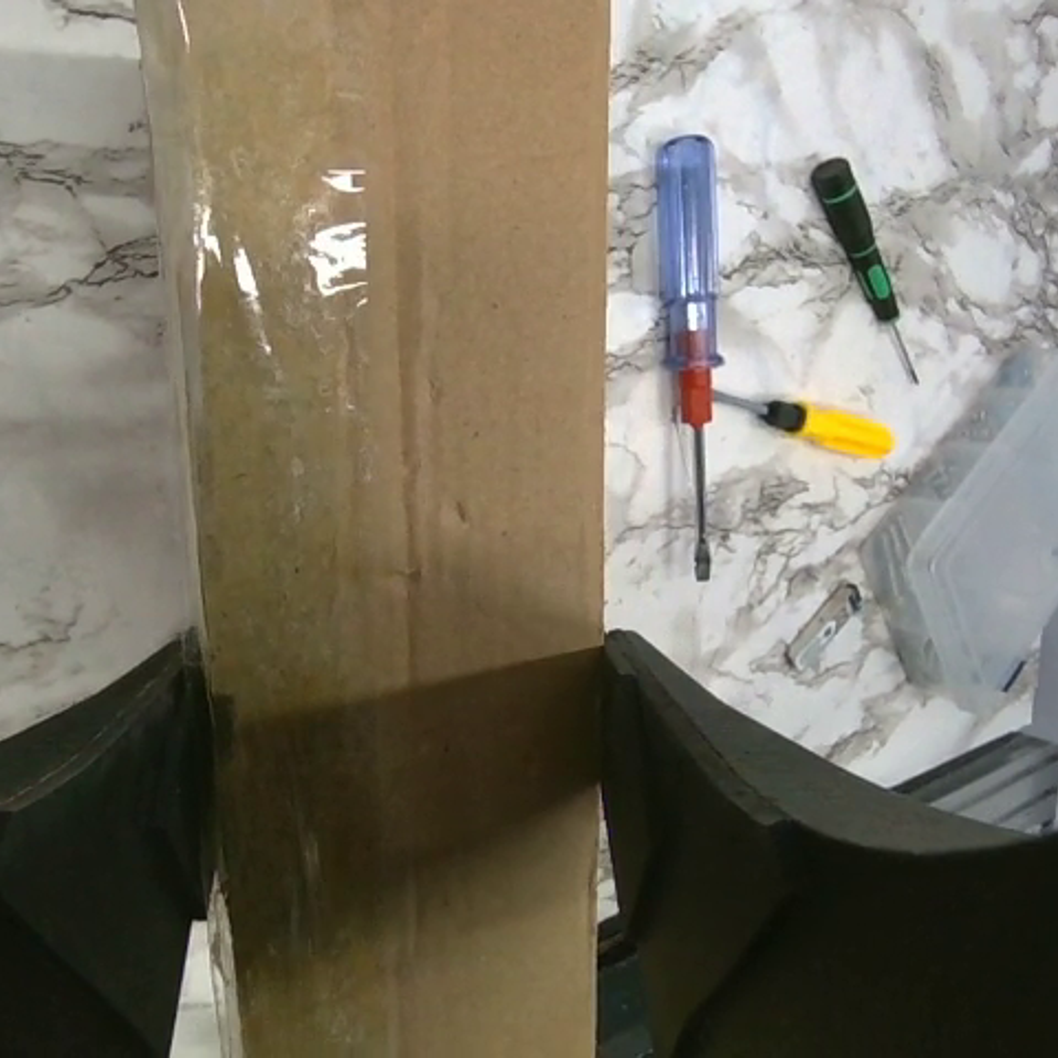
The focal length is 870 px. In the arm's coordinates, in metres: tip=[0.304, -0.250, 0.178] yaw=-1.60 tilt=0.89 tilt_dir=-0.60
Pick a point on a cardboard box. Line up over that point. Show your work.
Cardboard box: at (384, 166)
Spot straight below the gripper: (418, 648)
Error right in the image ~ -0.016 m
Error up in the image ~ 0.073 m
Image right, in the arm's axes = (cos(yaw), sin(yaw)) = (cos(-1.60), sin(-1.60)) = (-0.029, -1.000)
Image up, in the arm's axes = (-sin(yaw), cos(yaw)) = (1.000, -0.029)
Move = error right * image right + error up * image up = -0.016 * (-0.029, -1.000) + 0.073 * (1.000, -0.029) = (0.073, 0.014) m
New position = tip + move = (0.304, -0.250) + (0.073, 0.014) = (0.377, -0.236) m
Length of the move = sqrt(0.073**2 + 0.014**2) = 0.074 m
Lined up already (within 0.02 m)? 0.074 >= 0.02, so no
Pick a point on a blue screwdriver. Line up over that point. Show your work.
Blue screwdriver: at (686, 208)
Spot straight below the gripper: (418, 648)
Error right in the image ~ 0.217 m
Error up in the image ~ 0.122 m
Image right, in the arm's axes = (cos(yaw), sin(yaw)) = (cos(-1.60), sin(-1.60)) = (-0.029, -1.000)
Image up, in the arm's axes = (-sin(yaw), cos(yaw)) = (1.000, -0.029)
Move = error right * image right + error up * image up = 0.217 * (-0.029, -1.000) + 0.122 * (1.000, -0.029) = (0.116, -0.221) m
New position = tip + move = (0.304, -0.250) + (0.116, -0.221) = (0.420, -0.471) m
Length of the move = sqrt(0.116**2 + (-0.221)**2) = 0.250 m
Lined up already (within 0.02 m)? 0.250 >= 0.02, so no
